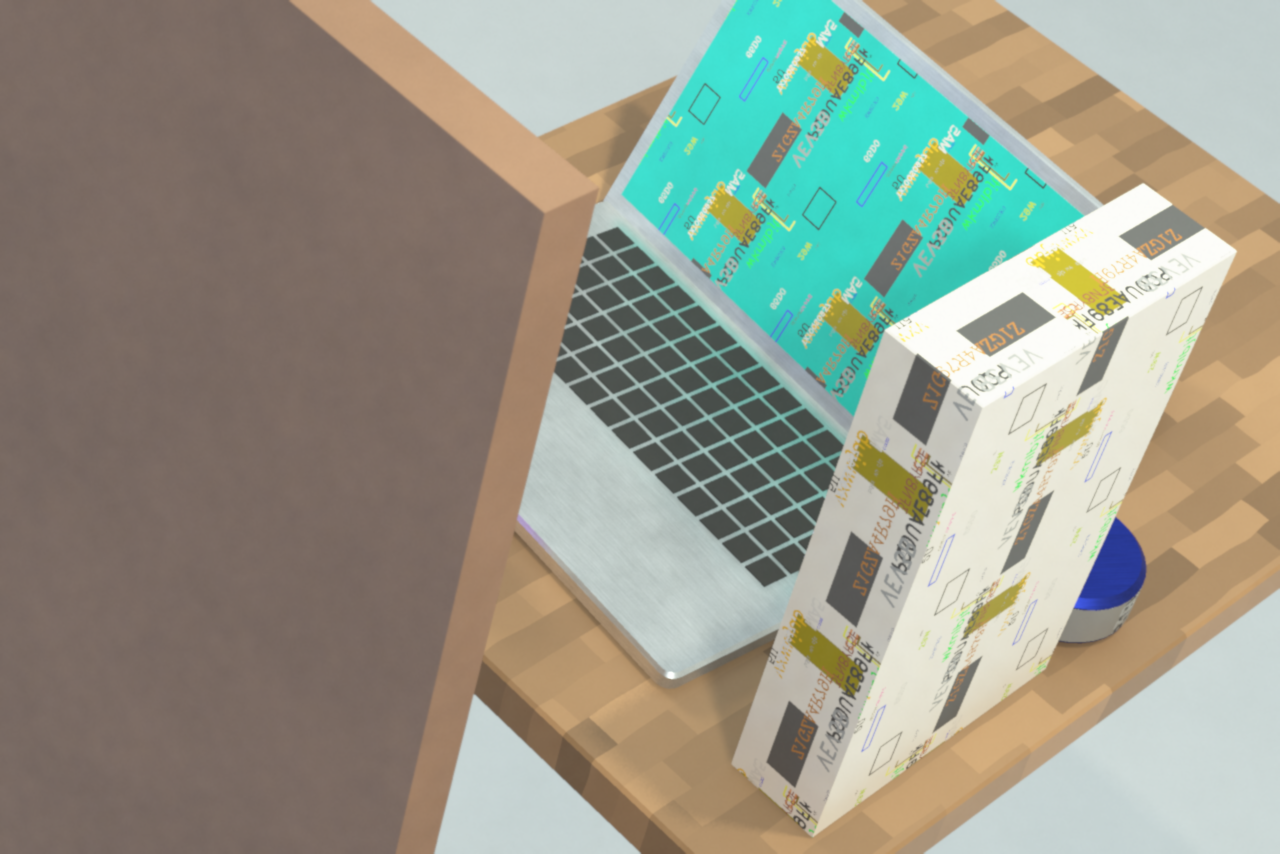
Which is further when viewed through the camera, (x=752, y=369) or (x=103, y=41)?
(x=752, y=369)

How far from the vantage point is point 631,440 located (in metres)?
1.507

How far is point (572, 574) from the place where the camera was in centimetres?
142.9

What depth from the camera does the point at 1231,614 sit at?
60.84 inches

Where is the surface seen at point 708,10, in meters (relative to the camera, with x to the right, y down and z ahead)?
(0.077, -0.468, 3.128)

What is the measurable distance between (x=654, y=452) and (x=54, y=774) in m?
0.512

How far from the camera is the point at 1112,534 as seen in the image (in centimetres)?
149.8

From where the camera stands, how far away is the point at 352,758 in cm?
89.7

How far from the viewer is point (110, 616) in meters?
0.979

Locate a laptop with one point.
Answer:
[758,313]

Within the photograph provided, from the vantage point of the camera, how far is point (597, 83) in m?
2.987

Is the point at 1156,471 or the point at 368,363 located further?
the point at 1156,471

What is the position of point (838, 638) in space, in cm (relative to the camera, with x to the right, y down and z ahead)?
(9.1, 9.7, 127.7)

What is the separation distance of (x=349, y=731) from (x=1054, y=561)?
1.815 feet

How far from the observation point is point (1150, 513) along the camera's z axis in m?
1.570

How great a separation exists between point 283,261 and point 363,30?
0.086m

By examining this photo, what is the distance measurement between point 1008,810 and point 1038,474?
115.4 centimetres
